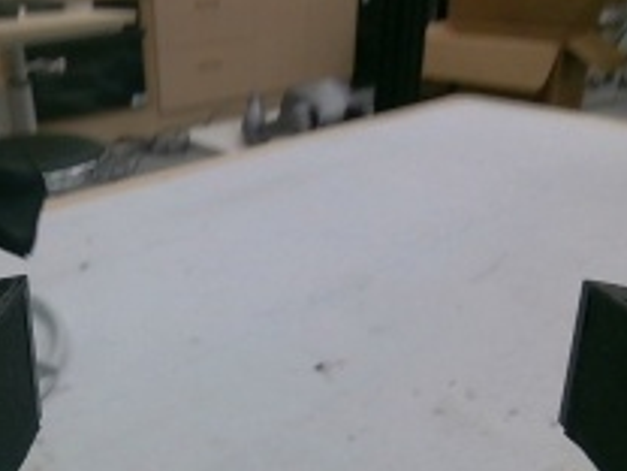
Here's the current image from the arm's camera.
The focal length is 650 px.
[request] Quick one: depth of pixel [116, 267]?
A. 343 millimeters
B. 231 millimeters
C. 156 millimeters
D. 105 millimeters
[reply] A
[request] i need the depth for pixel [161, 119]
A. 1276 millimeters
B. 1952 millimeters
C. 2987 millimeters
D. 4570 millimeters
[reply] C
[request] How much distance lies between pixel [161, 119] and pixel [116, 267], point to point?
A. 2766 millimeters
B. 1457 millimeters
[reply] A
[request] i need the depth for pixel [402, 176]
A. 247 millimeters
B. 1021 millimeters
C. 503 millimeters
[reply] C
